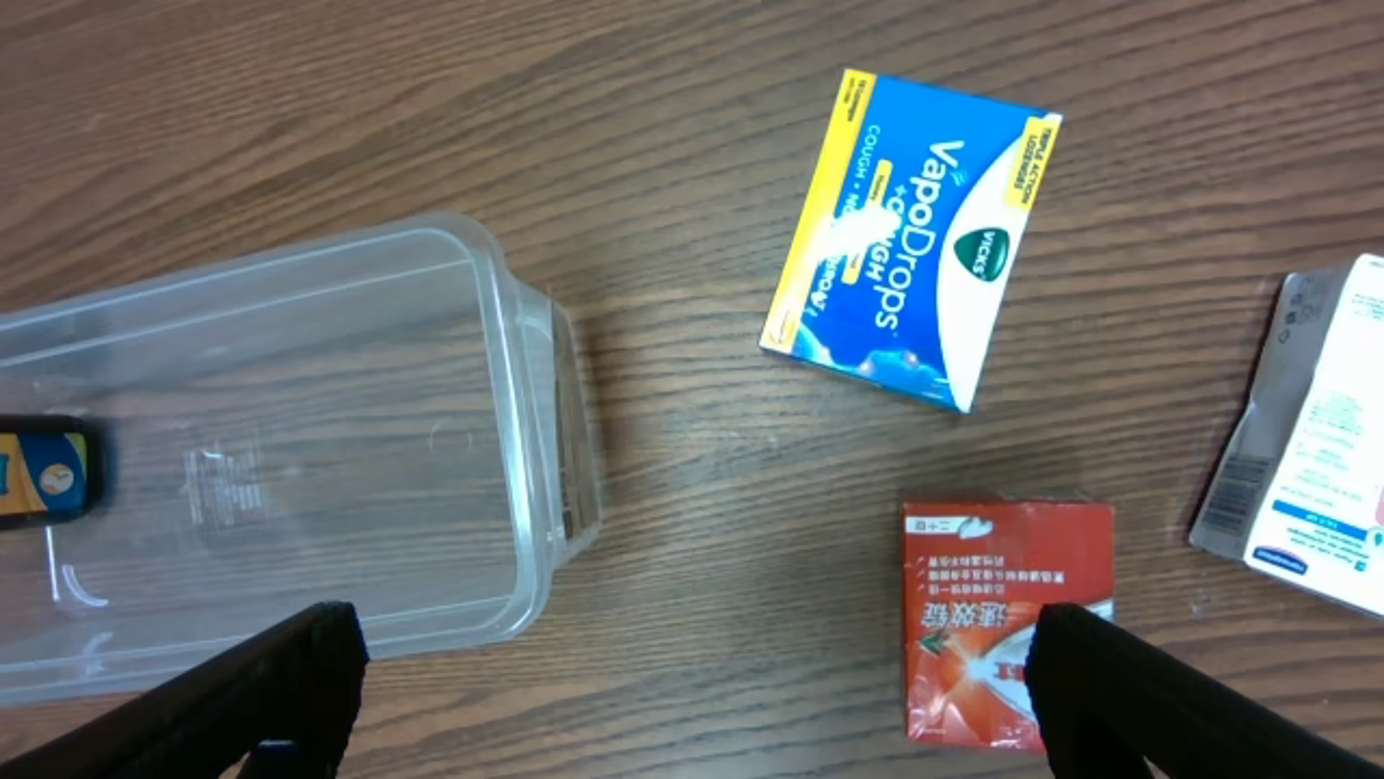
Suppose a camera move to centre the red box at x=1002, y=555 is too small. Which side of centre will the red box at x=1002, y=555 still be on, left or right?
Right
Would turning the camera to the left make the red box at x=1002, y=555 drift toward the edge of the frame?
Yes
